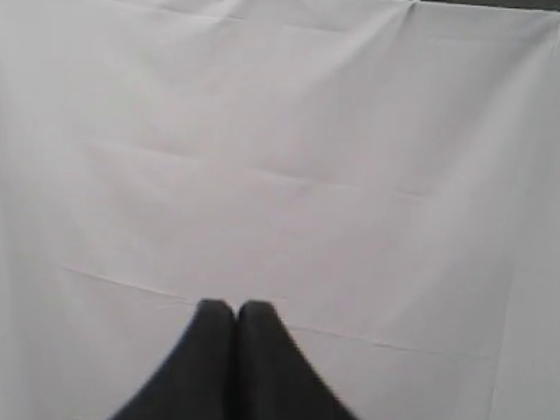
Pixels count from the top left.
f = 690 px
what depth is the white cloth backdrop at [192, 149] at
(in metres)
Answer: 1.241 m
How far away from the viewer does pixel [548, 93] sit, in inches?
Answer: 46.2 in
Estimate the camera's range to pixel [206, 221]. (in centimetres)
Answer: 122.9 cm
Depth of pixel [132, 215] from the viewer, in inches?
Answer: 48.9 in
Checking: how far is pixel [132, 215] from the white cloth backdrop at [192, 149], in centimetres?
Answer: 16.2 cm
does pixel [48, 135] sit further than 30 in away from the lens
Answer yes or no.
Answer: yes
